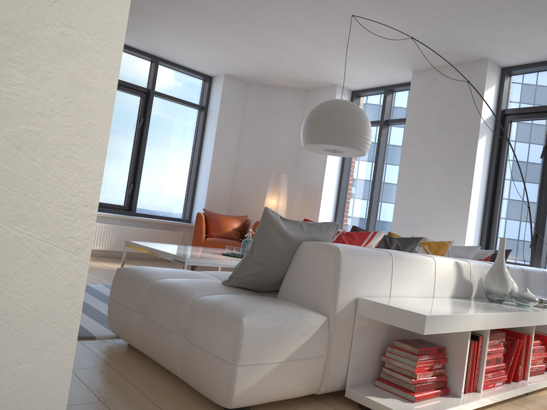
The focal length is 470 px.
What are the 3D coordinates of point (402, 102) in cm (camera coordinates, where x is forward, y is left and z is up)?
(678, -185, 147)

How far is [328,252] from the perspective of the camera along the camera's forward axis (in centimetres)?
219

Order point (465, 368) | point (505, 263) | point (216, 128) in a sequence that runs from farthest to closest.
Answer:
point (216, 128) → point (505, 263) → point (465, 368)

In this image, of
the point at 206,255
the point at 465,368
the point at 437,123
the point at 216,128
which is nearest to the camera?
the point at 465,368

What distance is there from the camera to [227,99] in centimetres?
750

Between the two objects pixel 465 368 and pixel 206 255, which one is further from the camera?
pixel 206 255

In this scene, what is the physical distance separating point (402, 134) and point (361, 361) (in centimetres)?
499

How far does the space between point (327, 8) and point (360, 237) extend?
2994mm

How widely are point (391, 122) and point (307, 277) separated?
16.5 ft

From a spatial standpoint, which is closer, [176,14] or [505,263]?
[505,263]

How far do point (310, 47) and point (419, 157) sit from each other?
1.92 m

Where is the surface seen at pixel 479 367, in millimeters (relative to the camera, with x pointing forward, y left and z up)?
(2425, -1054, -830)

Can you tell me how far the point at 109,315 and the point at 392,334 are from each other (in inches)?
61.2

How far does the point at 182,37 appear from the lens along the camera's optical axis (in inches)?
241

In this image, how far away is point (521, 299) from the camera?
111 inches

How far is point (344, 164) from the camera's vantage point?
7.29m

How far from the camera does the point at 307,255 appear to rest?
7.49 ft

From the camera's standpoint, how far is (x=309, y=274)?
2258 millimetres

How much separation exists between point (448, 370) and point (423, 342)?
180 millimetres

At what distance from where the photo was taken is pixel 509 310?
253 cm

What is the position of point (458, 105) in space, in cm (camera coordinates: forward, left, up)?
(561, -219, 118)

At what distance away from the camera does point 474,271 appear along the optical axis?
2.96 m

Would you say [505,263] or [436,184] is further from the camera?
[436,184]
